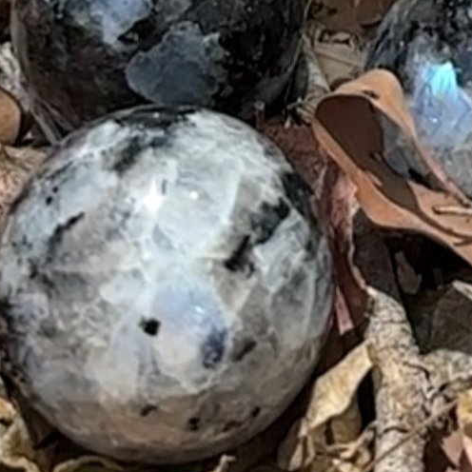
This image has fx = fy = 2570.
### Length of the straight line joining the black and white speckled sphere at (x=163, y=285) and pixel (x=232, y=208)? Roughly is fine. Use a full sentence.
The actual distance between the black and white speckled sphere at (x=163, y=285) and pixel (x=232, y=208) is close to 0.02 meters.

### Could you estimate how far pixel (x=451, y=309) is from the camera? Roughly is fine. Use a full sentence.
Pixel (x=451, y=309) appears at a camera distance of 0.45 meters.

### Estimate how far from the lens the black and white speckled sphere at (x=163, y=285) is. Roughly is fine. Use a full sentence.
From the lens, the black and white speckled sphere at (x=163, y=285) is about 0.42 meters away.

